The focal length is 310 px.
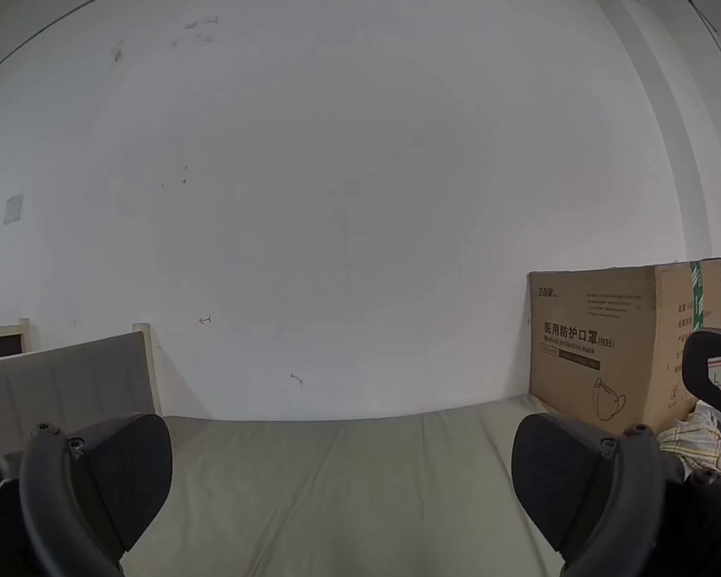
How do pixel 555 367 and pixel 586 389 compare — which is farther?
pixel 555 367

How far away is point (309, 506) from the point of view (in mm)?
570

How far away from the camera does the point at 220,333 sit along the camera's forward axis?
1035 millimetres

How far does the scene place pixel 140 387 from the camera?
2.909ft

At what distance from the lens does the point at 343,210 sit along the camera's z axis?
1.05 m

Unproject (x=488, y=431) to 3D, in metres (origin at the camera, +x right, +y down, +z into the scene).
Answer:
(0.412, 0.458, 0.863)

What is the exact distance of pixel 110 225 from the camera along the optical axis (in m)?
1.00

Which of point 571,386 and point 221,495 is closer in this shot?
point 221,495

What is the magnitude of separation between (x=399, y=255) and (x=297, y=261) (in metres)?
0.36

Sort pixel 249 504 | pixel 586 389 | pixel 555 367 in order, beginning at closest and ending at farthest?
pixel 249 504 → pixel 586 389 → pixel 555 367

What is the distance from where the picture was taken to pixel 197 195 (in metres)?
1.02

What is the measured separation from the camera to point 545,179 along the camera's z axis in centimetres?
108.9

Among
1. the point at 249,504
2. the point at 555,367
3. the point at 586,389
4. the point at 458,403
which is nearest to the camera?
the point at 249,504

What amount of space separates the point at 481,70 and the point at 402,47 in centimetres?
37.0

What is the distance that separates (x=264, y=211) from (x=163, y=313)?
1.860 ft

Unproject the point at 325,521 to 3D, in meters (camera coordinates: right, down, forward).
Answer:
(-0.065, 0.489, 0.520)

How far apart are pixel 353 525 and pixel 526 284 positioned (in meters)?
1.02

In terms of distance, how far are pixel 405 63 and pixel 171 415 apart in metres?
1.75

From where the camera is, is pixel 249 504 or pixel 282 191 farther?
pixel 282 191

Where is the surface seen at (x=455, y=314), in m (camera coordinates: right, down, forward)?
(0.348, 0.098, 1.082)

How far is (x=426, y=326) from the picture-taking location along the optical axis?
107.7cm

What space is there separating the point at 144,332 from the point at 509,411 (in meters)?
1.40

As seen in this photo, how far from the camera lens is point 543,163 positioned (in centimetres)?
108.6
